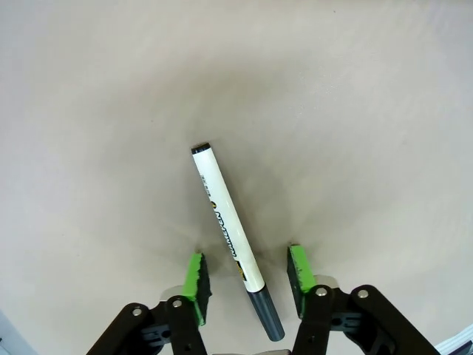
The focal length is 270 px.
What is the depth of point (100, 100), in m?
0.128
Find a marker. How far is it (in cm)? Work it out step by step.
Position in the image: (202, 154)
Opposite edges: (228, 246), (246, 239)
Span in the image = sqrt((246 - 228)^2 + (246 - 239)^2) = 19 px
Physical span: about 1.0 cm
Depth = focal length * physical span / span in the image = 270 * 1.0 / 19 = 14.2 cm
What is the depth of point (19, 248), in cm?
16.8
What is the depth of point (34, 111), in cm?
13.1
